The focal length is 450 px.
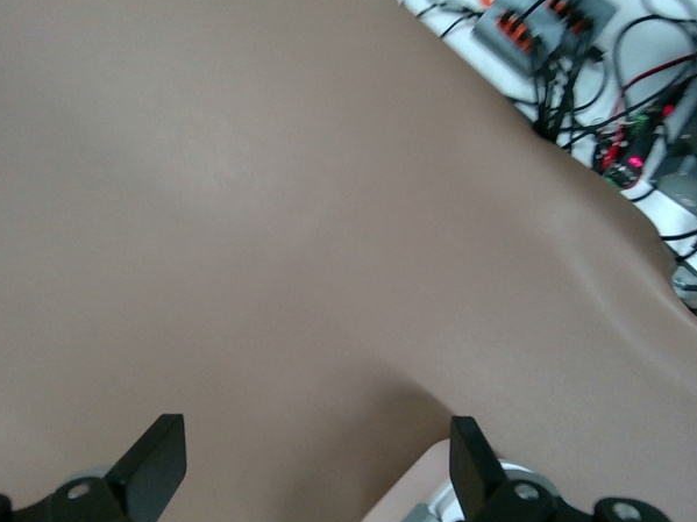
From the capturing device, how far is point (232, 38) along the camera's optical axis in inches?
21.37

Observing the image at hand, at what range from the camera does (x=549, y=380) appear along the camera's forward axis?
554 millimetres

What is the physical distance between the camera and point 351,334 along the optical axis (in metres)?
0.542

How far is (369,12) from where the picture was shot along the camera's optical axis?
554mm

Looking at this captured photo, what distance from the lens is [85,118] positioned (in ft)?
1.738

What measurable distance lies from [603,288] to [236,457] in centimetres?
49.4

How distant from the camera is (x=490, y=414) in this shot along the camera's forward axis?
21.62 inches

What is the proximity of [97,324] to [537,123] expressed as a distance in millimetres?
585

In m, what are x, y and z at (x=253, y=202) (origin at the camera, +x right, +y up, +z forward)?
(-0.114, 0.069, 0.539)

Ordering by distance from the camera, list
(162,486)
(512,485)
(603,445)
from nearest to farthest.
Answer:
(512,485) → (162,486) → (603,445)

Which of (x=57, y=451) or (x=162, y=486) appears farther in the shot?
(x=57, y=451)

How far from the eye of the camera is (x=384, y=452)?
0.540m

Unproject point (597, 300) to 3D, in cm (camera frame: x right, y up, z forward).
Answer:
(31.0, -4.9, 56.0)

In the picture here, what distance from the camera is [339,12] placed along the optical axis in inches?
21.73

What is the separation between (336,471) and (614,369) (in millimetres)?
368

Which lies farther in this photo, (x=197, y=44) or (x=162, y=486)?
(x=197, y=44)

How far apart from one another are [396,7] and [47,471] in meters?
0.694

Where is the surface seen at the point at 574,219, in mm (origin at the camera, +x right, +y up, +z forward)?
(281, 52, 561)

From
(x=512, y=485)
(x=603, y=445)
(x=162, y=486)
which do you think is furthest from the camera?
(x=603, y=445)

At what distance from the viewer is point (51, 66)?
52.9cm

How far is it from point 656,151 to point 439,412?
0.429 meters

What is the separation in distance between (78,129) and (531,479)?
1.951 feet

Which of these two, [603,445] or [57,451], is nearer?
[57,451]
